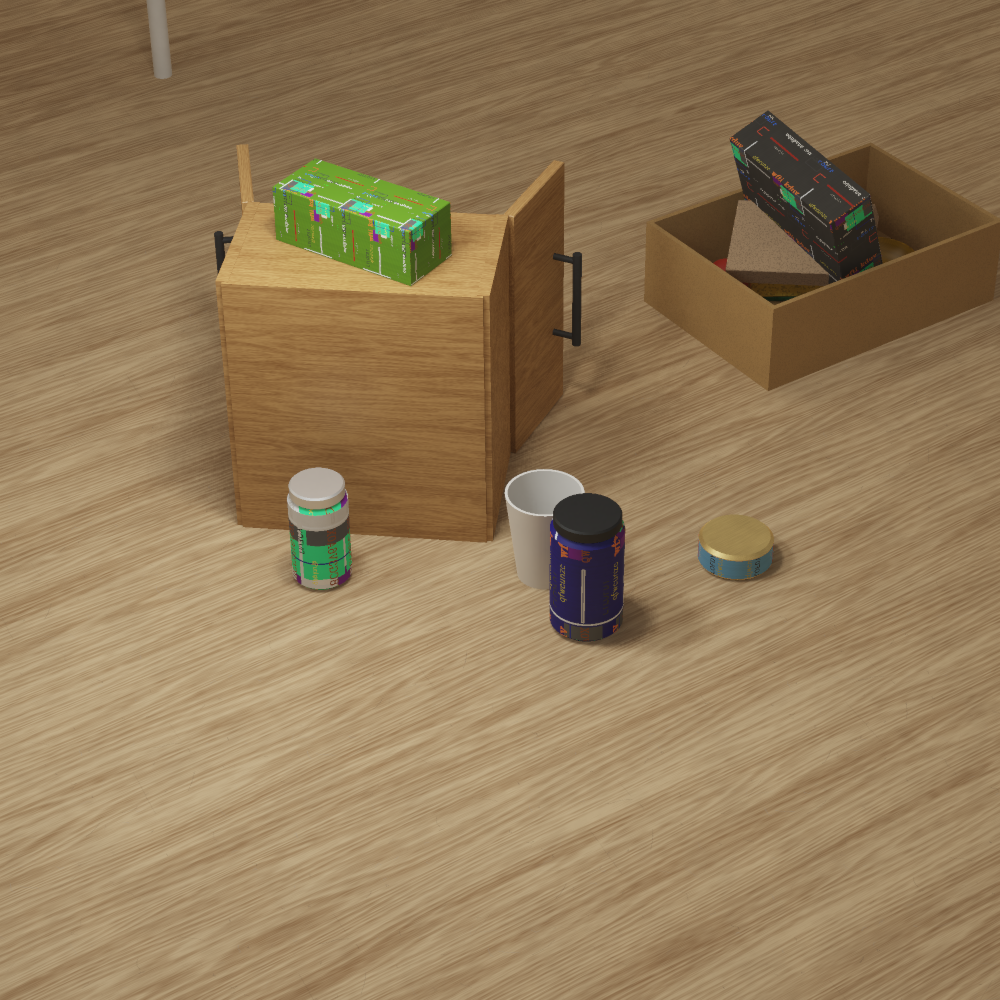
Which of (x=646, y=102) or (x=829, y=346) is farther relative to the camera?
(x=646, y=102)

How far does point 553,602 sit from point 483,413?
0.226 m

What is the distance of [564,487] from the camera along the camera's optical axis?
107.16 inches

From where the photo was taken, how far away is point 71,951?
7.524ft

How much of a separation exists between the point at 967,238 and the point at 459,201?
28.95 inches

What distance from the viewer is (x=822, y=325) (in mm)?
3042

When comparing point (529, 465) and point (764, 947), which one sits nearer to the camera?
point (764, 947)

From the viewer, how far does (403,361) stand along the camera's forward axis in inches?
104.89

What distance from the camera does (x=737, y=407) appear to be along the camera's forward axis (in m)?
3.017

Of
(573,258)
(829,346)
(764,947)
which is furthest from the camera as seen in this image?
(829,346)

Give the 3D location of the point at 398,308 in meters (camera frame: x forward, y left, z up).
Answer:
(2.624, 0.109, 0.206)

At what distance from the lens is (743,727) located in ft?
8.329

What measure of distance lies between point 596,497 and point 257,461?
41.1 centimetres

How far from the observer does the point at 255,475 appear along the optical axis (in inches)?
109.48

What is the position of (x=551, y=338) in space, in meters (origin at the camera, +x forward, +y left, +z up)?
(2.952, -0.062, 0.196)

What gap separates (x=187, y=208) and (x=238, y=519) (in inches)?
29.80

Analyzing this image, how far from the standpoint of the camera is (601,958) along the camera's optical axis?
2.280 m
